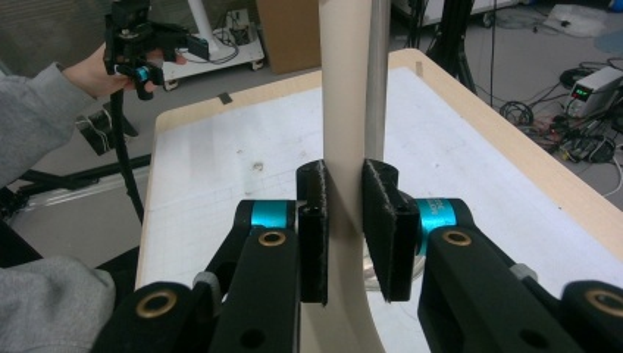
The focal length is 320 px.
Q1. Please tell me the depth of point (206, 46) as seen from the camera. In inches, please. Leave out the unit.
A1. 18

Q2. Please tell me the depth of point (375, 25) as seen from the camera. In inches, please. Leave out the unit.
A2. 8

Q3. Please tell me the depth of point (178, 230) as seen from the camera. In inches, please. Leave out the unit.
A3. 17

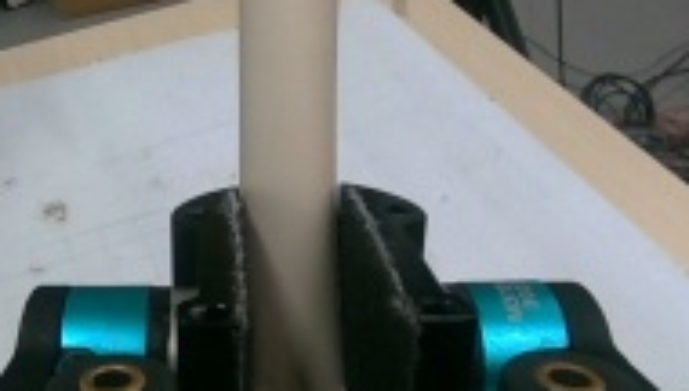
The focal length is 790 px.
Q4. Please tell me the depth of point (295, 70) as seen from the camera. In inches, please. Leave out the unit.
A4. 4

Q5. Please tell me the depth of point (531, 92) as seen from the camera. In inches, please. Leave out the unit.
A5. 25

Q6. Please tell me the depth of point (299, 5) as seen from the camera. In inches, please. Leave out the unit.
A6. 4

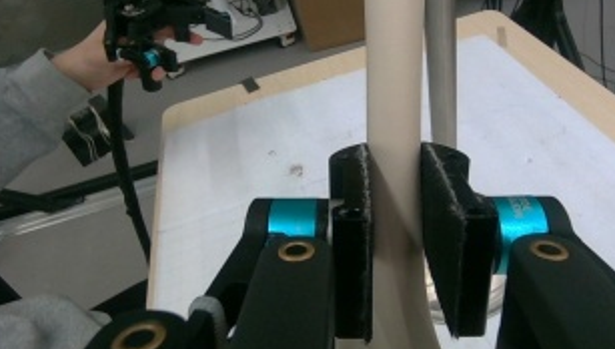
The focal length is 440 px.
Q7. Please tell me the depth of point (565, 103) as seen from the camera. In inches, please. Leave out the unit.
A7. 19

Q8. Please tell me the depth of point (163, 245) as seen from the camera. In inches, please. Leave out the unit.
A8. 19

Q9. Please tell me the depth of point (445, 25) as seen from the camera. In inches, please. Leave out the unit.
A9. 9

